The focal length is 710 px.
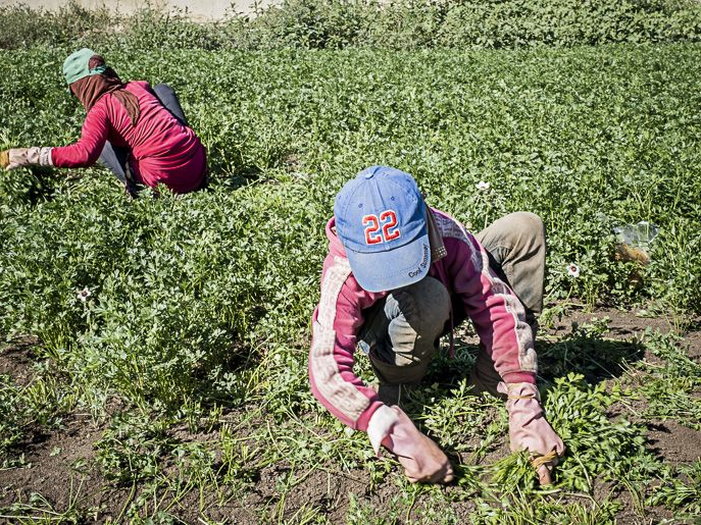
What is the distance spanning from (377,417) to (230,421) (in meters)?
1.08

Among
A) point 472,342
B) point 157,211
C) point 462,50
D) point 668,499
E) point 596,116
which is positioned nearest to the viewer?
point 668,499

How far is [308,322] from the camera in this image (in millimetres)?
3871

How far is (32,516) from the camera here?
9.23 feet

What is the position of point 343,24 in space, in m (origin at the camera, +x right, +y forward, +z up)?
(-0.13, 12.60, 4.25)

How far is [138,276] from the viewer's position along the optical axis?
3973 mm

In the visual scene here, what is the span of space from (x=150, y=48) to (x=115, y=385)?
9621mm

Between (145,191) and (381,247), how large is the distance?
9.59ft

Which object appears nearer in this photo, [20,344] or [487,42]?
[20,344]

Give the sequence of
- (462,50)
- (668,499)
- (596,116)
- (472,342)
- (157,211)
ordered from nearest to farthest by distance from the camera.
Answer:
(668,499) < (472,342) < (157,211) < (596,116) < (462,50)

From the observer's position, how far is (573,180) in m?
4.58

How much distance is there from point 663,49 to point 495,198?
6701 mm

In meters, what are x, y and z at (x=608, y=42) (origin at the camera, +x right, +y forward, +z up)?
(4.33, 11.76, 3.69)

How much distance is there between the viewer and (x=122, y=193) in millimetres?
4986

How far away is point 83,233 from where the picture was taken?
432cm

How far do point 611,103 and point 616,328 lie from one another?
364 centimetres

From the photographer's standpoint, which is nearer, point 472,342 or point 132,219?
point 472,342

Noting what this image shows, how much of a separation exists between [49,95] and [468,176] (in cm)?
491

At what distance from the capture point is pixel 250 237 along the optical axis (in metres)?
4.54

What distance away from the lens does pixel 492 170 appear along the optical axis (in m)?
4.94

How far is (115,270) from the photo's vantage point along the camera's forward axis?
3975mm

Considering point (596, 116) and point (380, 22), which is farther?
point (380, 22)

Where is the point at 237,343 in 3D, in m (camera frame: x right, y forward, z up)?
(-0.62, 3.89, -0.44)
